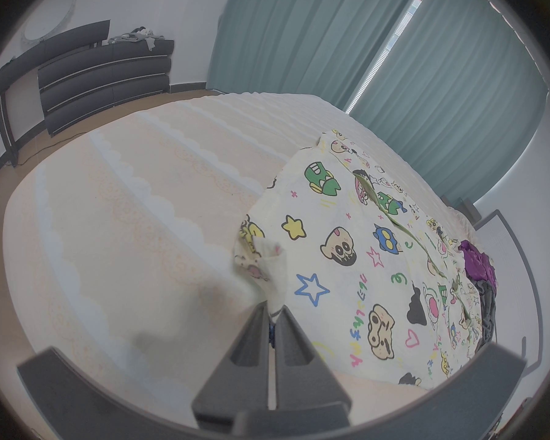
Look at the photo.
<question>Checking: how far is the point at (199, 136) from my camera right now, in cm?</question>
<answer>16.5</answer>
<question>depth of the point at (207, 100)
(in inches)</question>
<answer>9.6</answer>
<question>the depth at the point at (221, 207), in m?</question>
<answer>0.118</answer>
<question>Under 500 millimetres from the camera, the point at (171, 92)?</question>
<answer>No.</answer>
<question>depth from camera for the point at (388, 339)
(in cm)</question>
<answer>9.6</answer>
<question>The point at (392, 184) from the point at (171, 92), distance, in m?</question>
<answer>2.064</answer>
